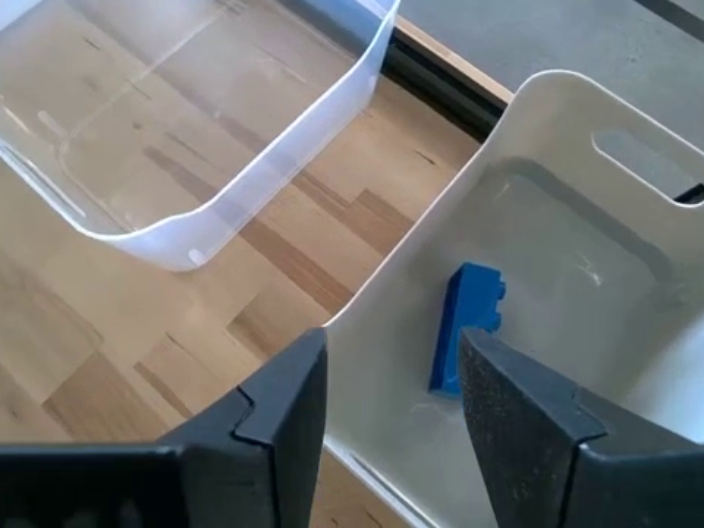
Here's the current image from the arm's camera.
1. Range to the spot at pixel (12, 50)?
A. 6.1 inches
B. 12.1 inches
B
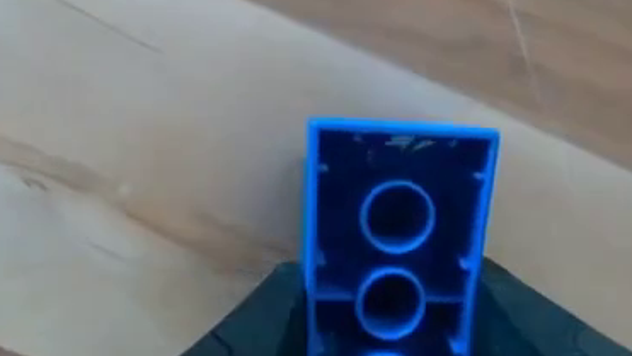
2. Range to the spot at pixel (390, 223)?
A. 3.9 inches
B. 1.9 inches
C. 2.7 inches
A
